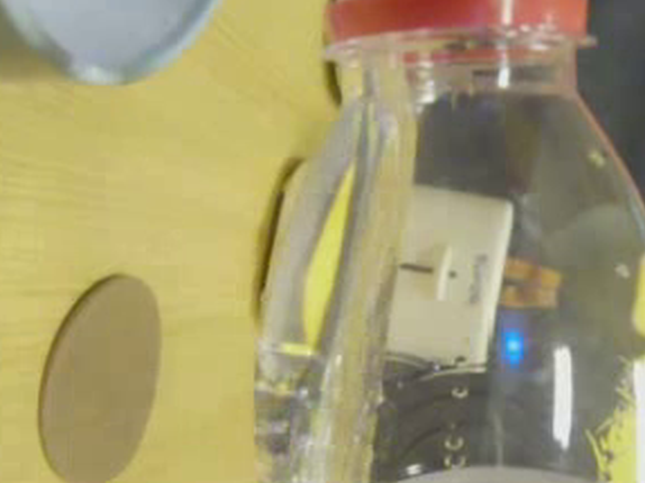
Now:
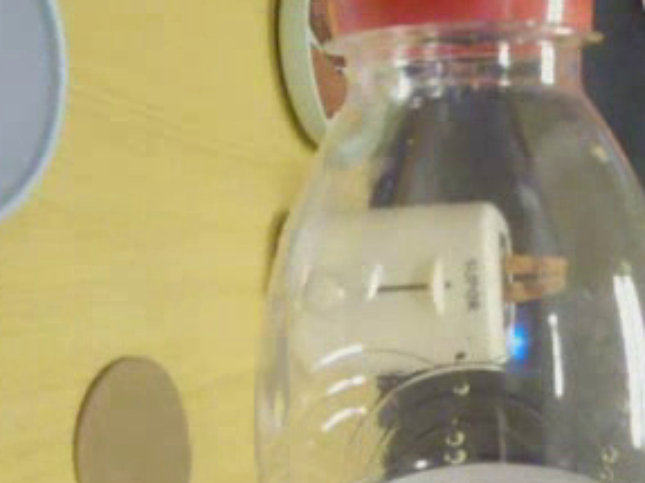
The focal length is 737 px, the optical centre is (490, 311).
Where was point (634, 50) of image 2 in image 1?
out of view
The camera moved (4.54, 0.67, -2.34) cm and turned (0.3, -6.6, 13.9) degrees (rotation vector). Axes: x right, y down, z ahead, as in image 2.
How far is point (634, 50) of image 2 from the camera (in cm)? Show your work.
In image 1: out of view, so can't triangulate
Estimated depth ≈ 83.3 cm
